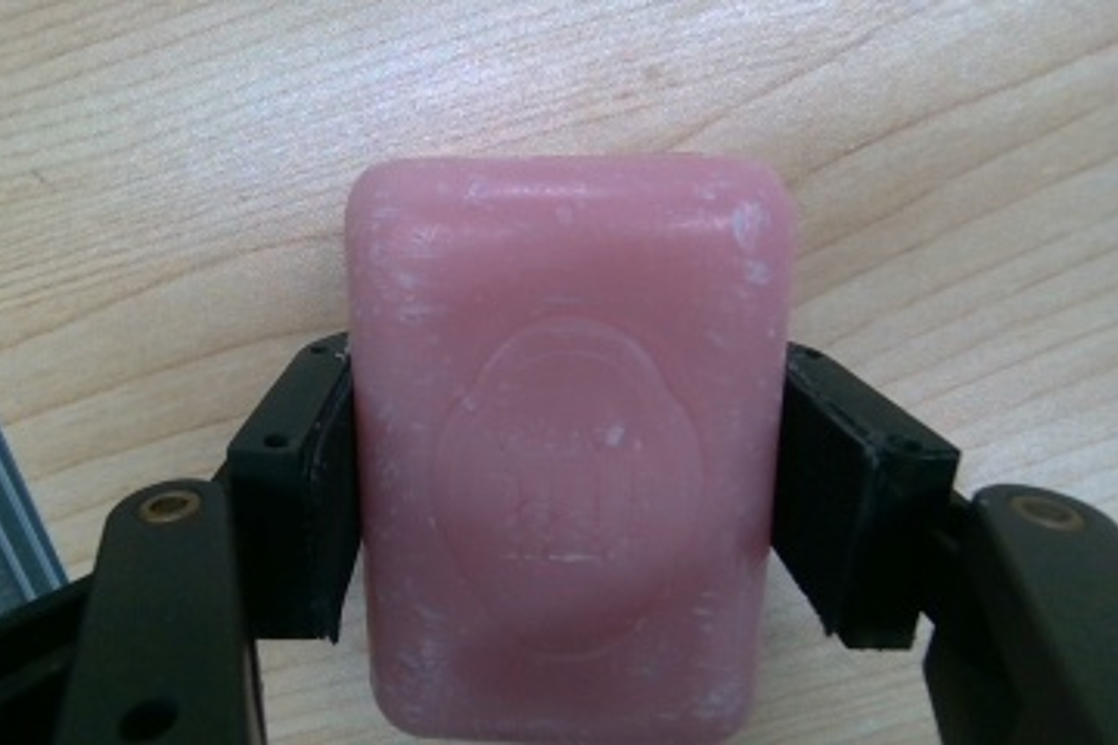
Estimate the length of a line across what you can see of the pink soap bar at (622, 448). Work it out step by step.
True span ≈ 4.7 cm
Edges: (361, 448), (774, 448)
Span in pixels = 774 − 361 = 413 px
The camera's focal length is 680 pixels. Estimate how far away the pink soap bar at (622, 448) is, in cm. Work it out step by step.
Depth = focal length × true span ÷ span in pixels = 680 × 4.7 ÷ 413 = 7.7 cm
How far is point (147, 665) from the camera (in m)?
0.05
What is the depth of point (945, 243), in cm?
10.0
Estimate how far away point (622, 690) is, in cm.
7.9
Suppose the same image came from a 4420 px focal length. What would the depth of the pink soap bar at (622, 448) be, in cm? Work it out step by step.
Depth = focal length × true span ÷ span in pixels = 4420 × 4.7 ÷ 413 = 50.3 cm
